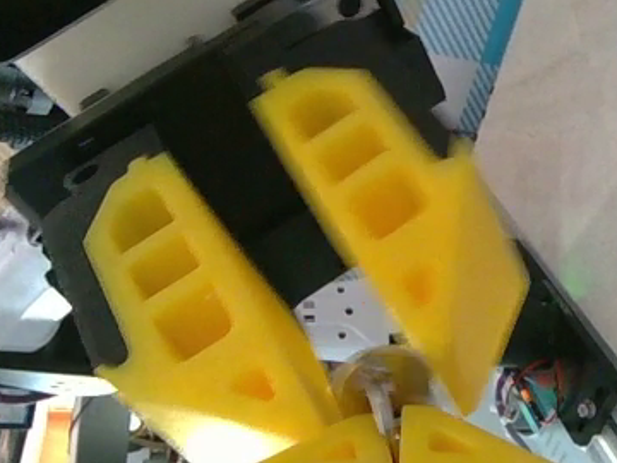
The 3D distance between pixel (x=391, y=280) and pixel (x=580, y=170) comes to 49.3 cm.
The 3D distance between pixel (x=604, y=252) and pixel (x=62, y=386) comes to 40.2 cm.
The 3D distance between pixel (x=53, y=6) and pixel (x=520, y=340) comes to 48.1 cm.
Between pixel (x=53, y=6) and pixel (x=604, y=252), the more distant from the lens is pixel (x=604, y=252).
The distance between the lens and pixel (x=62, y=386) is 47.3 cm.
